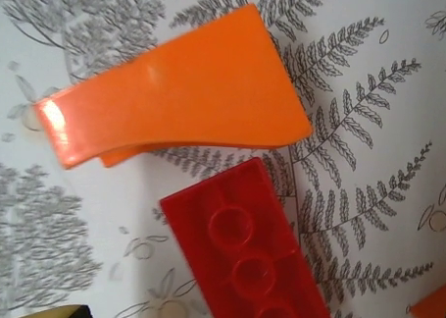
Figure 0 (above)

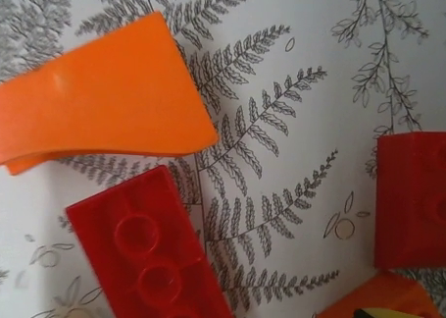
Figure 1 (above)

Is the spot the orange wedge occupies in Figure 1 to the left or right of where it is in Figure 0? Left.
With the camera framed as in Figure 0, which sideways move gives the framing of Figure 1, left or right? Right.
